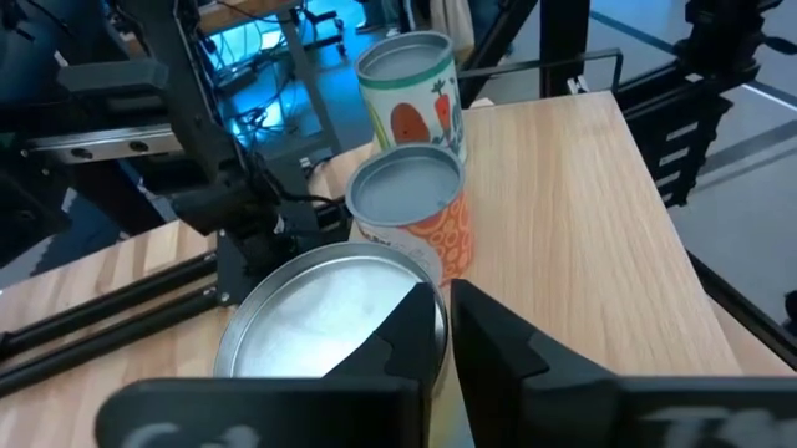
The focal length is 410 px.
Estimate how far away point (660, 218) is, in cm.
22.1
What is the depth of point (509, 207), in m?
0.250
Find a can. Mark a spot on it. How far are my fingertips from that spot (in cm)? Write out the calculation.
Where the fingertips would meet: pixel (439, 298), depth: about 11.0 cm
Can: pixel (405, 69), depth: about 22.4 cm
Forward = object depth - fingertip depth = 22.4 - 11.0 = 11.4 cm
Right of the fingertips: about -0.9 cm
Down from the fingertips: about -10.8 cm
Distance = sqrt(forward^2 + right^2 + down^2) = sqrt(11.4^2 + (-0.9)^2 + (-10.8)^2) = 15.7 cm
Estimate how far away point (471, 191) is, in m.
0.267
